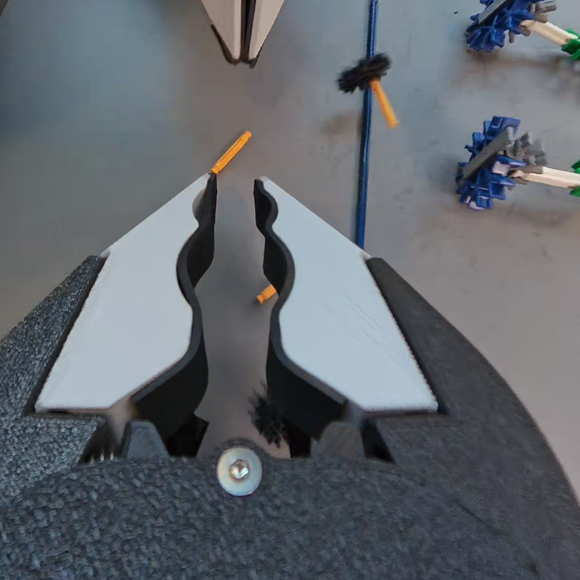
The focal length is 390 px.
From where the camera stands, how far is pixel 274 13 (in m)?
0.120

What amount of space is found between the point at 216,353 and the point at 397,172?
0.115 meters

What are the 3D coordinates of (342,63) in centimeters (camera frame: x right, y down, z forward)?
(2.6, -11.3, 18.1)

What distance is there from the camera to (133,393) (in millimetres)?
66

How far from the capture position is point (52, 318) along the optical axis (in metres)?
0.076

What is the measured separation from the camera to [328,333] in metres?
0.081

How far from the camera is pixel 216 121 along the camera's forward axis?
0.564 feet

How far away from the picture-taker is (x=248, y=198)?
0.171 m

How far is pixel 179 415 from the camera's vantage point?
0.249 feet

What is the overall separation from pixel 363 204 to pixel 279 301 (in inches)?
3.56

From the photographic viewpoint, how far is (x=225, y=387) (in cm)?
16.6

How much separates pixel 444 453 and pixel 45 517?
55 millimetres

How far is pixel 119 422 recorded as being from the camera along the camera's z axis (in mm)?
64

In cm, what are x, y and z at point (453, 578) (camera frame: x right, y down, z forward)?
(1.7, 3.1, 5.2)

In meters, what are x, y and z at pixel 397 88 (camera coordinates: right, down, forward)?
(0.052, -0.099, 0.183)
